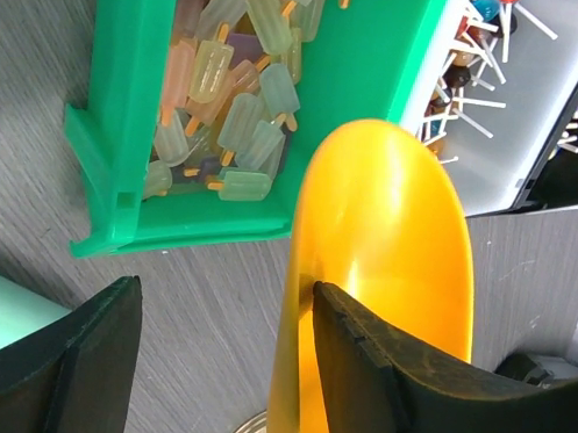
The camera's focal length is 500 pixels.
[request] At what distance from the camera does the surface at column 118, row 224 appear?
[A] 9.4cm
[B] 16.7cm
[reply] B
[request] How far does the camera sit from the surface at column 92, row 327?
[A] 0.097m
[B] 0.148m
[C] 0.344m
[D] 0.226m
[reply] A
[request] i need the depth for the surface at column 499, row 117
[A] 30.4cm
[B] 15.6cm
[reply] A
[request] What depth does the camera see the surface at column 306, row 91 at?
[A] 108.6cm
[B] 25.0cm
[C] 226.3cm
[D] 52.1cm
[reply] B
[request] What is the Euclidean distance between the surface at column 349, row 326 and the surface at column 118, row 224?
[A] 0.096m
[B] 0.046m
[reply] A
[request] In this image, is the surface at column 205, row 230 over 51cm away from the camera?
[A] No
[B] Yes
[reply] A
